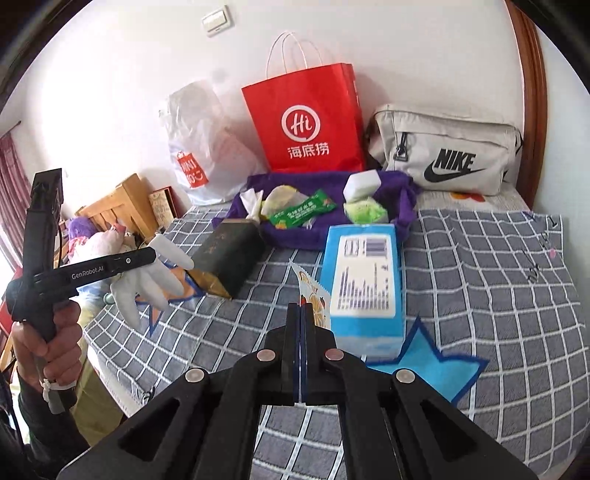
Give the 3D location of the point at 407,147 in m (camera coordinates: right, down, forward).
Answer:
(0.220, -0.211, 0.392)

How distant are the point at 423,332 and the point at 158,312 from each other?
0.414 metres

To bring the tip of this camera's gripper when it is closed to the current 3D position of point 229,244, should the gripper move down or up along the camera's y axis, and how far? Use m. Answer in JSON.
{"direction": "up", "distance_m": 0.047}

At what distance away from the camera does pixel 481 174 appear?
0.339 metres

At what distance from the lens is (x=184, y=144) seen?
17.34 inches

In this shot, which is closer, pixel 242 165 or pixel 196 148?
pixel 196 148

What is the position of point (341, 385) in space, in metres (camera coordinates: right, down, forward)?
(0.014, 0.046, 0.067)

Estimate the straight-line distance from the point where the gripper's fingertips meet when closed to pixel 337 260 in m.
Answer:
0.138

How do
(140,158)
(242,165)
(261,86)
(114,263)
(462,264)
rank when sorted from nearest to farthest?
(114,263)
(462,264)
(261,86)
(242,165)
(140,158)

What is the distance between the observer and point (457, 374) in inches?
6.49

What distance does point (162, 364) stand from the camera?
262 mm

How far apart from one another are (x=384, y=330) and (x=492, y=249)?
0.260 metres

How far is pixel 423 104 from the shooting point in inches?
16.02

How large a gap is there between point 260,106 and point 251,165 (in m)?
0.156

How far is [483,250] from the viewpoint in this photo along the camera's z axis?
27.5 cm

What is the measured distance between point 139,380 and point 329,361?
0.343m

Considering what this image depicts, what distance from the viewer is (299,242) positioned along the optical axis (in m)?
0.361

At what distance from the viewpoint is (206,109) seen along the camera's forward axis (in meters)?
0.404

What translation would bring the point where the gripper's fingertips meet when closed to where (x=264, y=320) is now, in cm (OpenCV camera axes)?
(-4.7, 5.5, 16.2)

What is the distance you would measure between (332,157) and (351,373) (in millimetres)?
472

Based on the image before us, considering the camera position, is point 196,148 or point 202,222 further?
point 202,222

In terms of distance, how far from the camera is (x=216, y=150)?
0.459 m

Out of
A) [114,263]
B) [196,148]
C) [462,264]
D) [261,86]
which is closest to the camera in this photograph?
[114,263]

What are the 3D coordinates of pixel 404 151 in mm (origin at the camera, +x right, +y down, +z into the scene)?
(216, -206, 399)

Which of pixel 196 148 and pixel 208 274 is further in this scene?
pixel 196 148

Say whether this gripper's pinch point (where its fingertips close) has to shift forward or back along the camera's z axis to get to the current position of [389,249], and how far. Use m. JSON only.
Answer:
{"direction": "forward", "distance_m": 0.121}

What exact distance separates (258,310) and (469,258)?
12.58 inches
